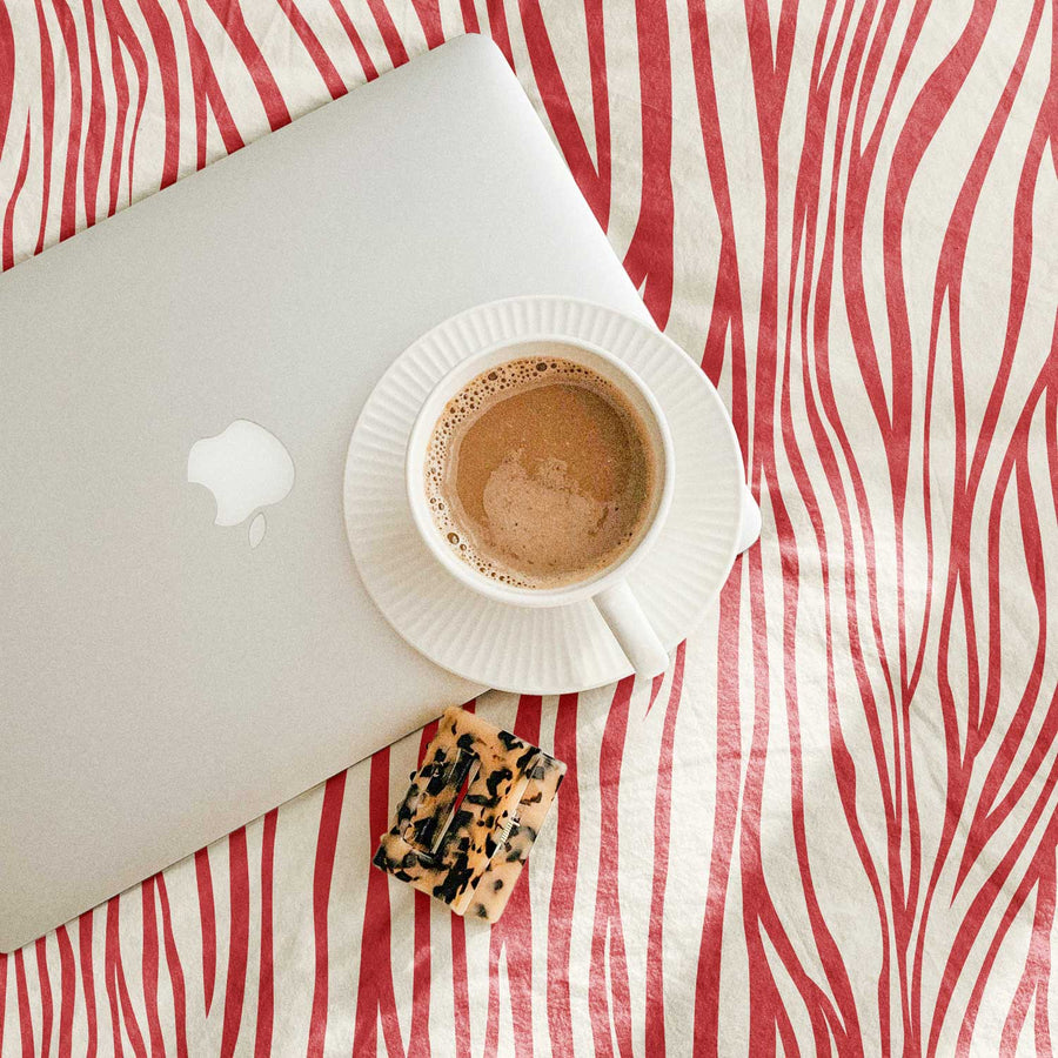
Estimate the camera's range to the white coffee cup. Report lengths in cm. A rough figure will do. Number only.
53

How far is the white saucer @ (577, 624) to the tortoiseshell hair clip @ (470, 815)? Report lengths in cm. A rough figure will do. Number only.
9

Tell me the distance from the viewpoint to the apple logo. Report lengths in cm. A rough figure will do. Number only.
57

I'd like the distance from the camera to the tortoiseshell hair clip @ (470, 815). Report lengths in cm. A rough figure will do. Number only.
59

